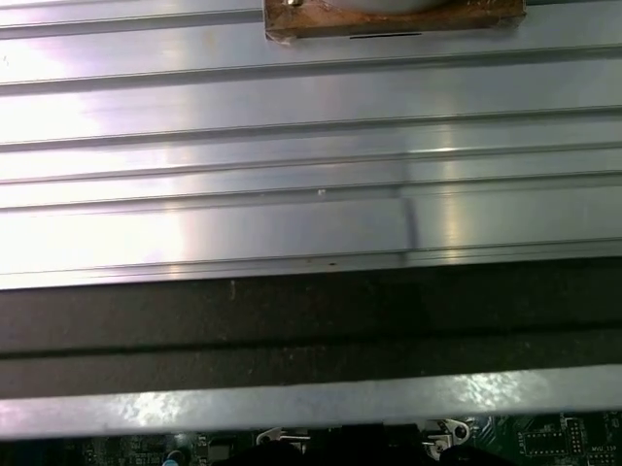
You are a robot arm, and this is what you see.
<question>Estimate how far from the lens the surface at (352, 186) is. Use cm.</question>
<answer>about 23.6 cm</answer>
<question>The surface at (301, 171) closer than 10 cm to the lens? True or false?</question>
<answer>false</answer>
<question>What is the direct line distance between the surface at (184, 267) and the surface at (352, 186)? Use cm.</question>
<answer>about 11.4 cm</answer>
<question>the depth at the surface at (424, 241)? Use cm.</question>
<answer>about 23.6 cm</answer>
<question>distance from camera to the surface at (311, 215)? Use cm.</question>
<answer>about 23.7 cm</answer>
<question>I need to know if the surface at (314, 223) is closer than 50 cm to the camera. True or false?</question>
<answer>true</answer>
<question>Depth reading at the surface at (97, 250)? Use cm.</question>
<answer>about 23.6 cm</answer>
